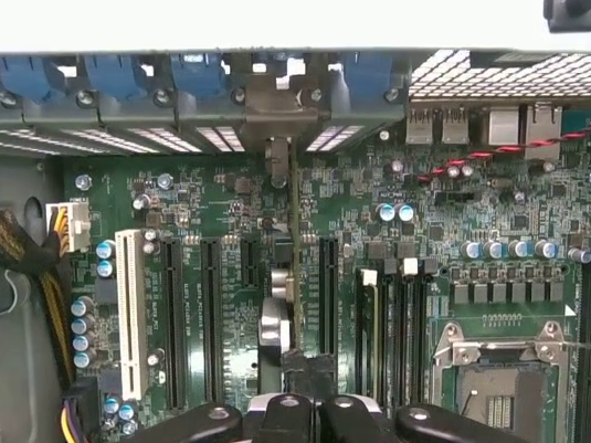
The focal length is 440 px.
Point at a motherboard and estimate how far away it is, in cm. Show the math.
Pixel: (431, 289)
Edges: (72, 302), (581, 287)
Span in the image = √((581 − 72)² + (302 − 287)²) = 509 px
Actual span ≈ 27.2 cm
Depth = focal length × actual span ÷ span in the image = 440 × 27.2 ÷ 509 = 23.5 cm
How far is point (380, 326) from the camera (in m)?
0.23
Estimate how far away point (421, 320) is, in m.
0.23
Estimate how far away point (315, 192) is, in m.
0.23
